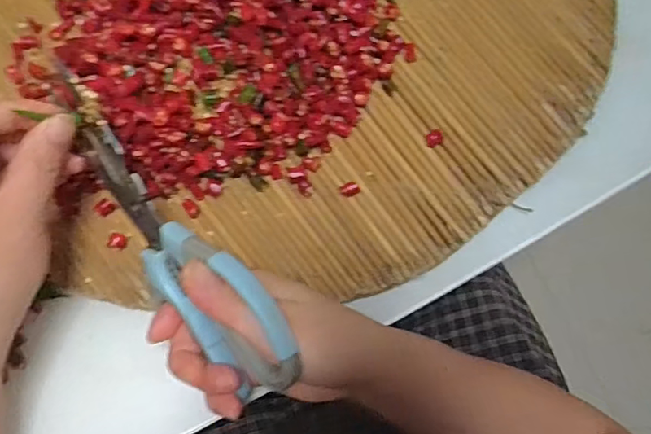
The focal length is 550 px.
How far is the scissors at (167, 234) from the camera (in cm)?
29.0
